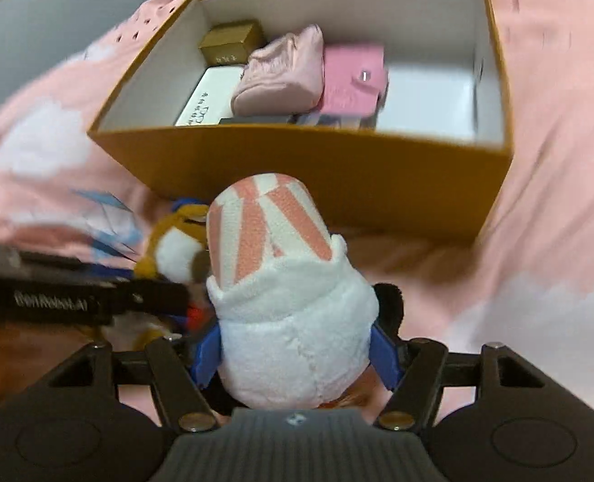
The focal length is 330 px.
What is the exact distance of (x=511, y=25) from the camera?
0.976 ft

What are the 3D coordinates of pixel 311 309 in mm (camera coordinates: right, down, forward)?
(5, 22, 108)

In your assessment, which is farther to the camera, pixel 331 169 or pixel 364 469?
pixel 331 169

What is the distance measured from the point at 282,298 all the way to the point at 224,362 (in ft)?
0.104

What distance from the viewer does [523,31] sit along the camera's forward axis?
291 millimetres

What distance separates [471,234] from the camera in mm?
195

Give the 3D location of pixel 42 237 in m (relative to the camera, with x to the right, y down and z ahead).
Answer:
(-0.257, -0.004, 0.273)

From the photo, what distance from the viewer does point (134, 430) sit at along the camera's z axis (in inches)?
2.00

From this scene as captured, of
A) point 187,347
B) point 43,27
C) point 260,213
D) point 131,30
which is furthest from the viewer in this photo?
point 43,27

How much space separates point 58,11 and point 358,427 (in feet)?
5.489

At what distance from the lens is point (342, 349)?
109 mm

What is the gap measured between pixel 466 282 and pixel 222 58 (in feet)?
1.088

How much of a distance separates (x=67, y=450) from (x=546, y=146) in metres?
0.274

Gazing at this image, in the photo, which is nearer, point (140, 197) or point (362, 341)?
point (362, 341)

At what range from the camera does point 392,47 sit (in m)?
0.291

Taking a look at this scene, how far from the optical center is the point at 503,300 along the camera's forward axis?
0.547 ft

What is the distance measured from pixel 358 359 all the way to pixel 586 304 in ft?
0.411

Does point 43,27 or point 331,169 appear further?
point 43,27

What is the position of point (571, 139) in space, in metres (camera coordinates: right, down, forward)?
(0.190, -0.071, 0.170)

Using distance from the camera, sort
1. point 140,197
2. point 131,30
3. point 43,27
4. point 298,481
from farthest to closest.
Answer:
point 43,27 → point 131,30 → point 140,197 → point 298,481

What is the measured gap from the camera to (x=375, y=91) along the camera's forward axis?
0.858 ft

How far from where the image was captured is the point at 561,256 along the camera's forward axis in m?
0.145

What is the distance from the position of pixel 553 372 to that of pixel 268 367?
0.143m
